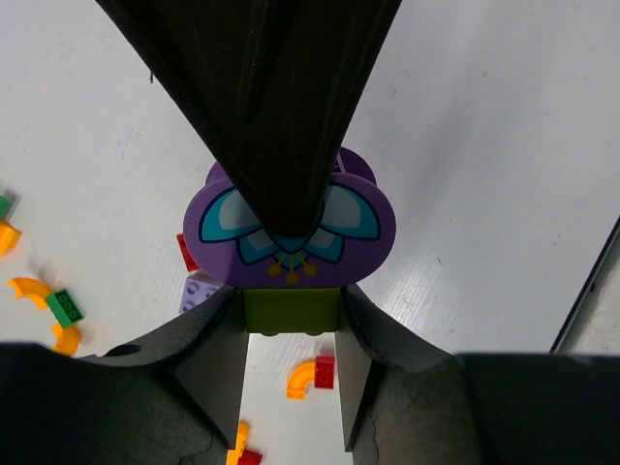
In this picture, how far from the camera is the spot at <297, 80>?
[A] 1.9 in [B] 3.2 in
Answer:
B
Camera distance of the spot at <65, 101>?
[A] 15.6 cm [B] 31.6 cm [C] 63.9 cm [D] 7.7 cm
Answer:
B
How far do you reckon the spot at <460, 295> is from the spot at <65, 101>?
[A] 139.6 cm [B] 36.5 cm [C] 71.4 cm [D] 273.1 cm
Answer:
B
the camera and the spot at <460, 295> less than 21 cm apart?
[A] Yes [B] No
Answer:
B
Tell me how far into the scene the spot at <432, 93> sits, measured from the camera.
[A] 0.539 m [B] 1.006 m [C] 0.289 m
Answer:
C
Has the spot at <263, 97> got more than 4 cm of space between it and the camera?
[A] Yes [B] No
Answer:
A
